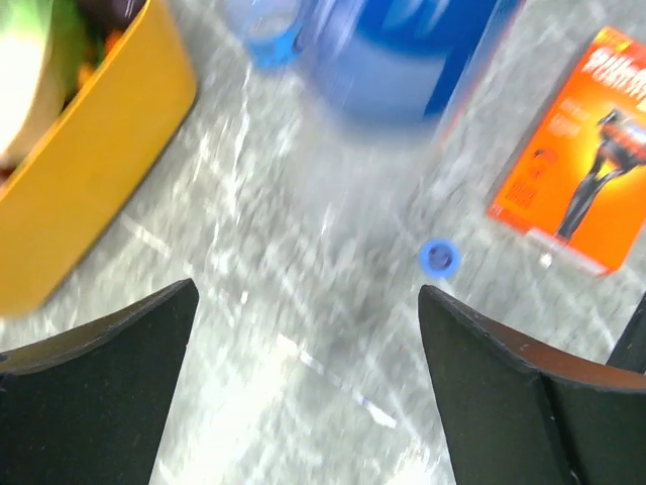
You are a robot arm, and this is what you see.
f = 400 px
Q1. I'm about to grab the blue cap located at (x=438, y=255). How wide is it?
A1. 3.2 cm.

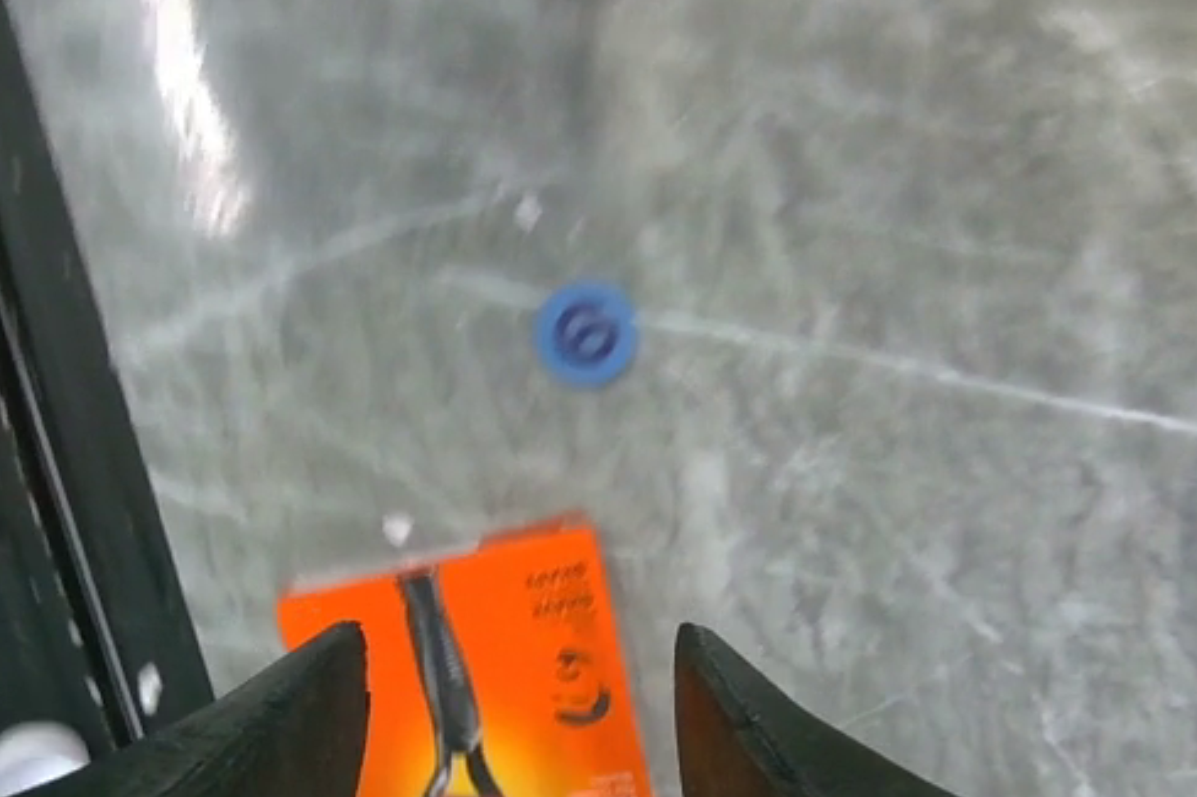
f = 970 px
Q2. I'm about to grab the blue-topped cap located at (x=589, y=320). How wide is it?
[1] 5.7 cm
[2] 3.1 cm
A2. 2

